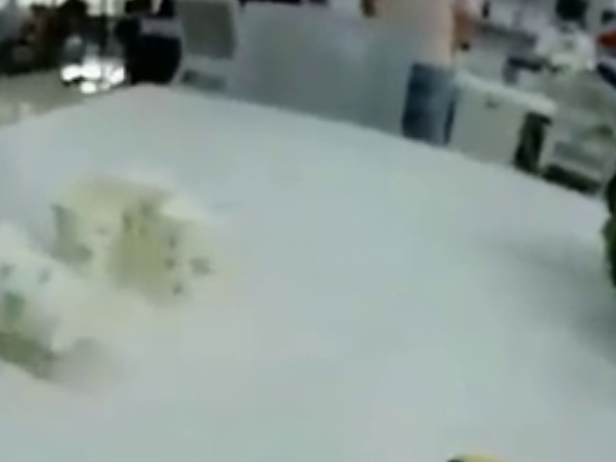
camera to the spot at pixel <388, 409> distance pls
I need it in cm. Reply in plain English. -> From where the picture was taken, the spot at pixel <388, 409> is about 35.6cm away.
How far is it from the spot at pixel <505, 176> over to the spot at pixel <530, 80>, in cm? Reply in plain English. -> The real-world distance between the spot at pixel <505, 176> and the spot at pixel <530, 80> is approximately 401.3cm.
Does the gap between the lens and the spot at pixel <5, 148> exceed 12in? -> Yes
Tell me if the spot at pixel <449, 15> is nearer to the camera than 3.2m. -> Yes
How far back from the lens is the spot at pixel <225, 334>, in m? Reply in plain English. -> The spot at pixel <225, 334> sits 0.397m from the camera.
